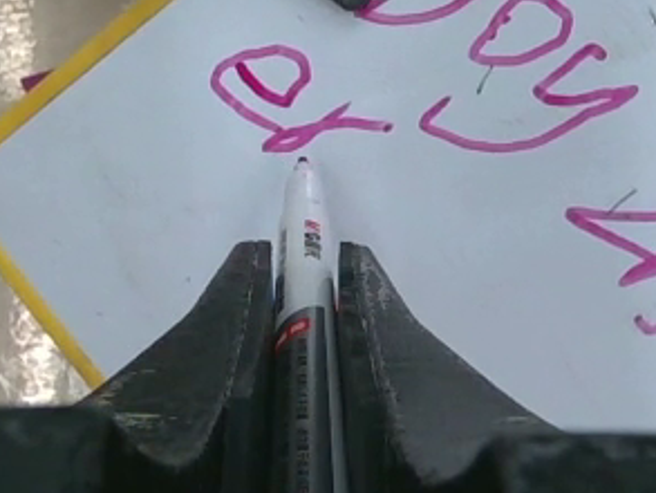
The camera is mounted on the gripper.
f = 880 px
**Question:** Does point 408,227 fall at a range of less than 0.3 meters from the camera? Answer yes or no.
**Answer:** yes

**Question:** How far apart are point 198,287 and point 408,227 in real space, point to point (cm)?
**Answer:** About 5.9 centimeters.

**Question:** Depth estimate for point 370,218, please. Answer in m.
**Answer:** The depth is 0.216 meters.

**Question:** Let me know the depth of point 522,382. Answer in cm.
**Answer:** Roughly 21.4 centimeters.

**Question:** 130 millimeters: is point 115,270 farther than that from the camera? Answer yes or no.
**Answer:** yes

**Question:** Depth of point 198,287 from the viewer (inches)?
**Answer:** Looks like 9.2 inches.

